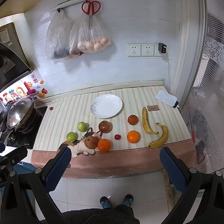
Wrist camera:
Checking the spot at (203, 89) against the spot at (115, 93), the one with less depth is the spot at (203, 89).
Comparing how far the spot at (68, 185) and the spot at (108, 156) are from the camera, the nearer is the spot at (108, 156).
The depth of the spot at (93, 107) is 694 mm.
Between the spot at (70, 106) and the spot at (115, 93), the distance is 352 mm.
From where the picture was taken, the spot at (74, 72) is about 695 mm away.
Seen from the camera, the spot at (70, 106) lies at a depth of 763 mm.
